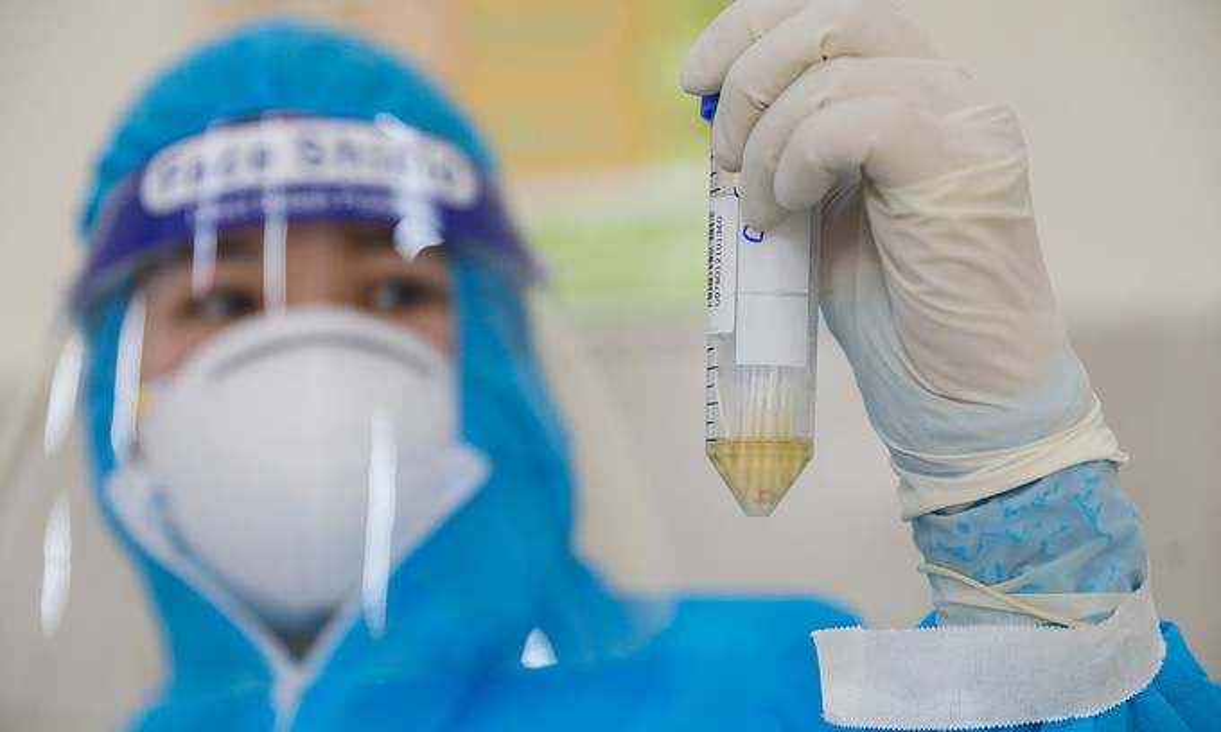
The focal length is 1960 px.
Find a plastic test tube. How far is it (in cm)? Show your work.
Pixel: (758, 347)
Edges: (715, 95), (765, 515)
Apparent size = sqrt((765 - 715)^2 + (515 - 95)^2) = 423 px
Actual size: about 11.5 cm
Distance = focal length * actual size / apparent size = 1960 * 11.5 / 423 = 53.3 cm
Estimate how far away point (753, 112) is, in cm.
55.0
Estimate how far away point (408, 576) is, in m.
0.56
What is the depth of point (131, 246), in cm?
57.3
